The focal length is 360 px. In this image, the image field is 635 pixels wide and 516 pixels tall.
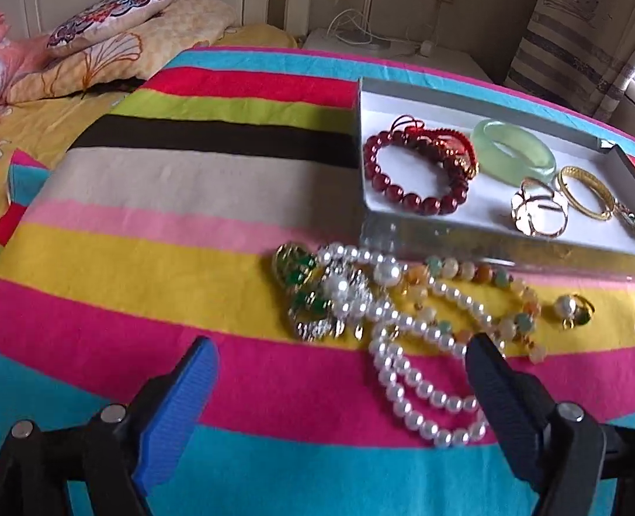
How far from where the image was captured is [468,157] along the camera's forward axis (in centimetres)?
22.3

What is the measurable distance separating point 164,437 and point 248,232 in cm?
13.2

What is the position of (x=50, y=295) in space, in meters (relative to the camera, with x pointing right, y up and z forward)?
(-0.145, -0.022, 0.155)

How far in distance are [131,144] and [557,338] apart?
1.033 feet

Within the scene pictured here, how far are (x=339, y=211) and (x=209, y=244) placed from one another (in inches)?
3.03

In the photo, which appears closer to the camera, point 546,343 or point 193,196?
point 546,343

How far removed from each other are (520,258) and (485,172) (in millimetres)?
97

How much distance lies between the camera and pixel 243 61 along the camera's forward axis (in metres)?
0.353

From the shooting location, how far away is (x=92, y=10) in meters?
0.645

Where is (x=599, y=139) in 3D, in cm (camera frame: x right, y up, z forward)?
(28.9, 12.1, 27.3)

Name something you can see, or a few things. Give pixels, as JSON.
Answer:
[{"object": "pearl necklace", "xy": [416, 378]}, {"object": "beaded bracelet", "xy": [496, 305]}]

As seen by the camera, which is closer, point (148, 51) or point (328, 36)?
point (148, 51)

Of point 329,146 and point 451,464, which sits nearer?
point 451,464

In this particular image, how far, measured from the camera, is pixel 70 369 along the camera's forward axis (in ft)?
0.438

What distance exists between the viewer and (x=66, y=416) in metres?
0.119

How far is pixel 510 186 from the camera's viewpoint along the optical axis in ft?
0.787

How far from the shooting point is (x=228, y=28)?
0.870 metres

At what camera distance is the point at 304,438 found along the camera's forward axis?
0.423 ft
